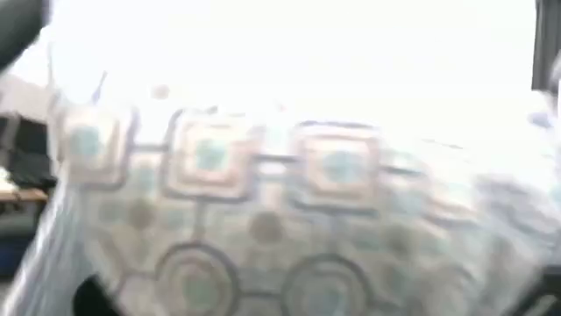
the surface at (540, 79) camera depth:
567 millimetres
